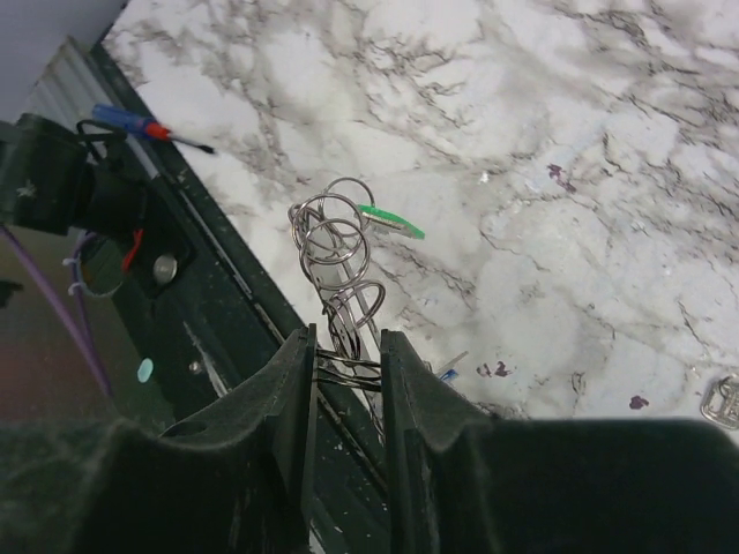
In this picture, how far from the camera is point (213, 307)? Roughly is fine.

16 in

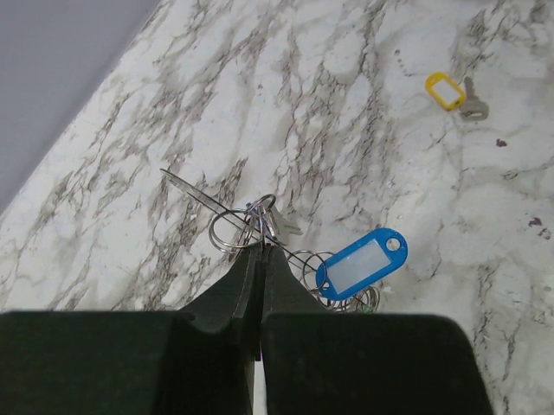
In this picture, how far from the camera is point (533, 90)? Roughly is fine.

13 in

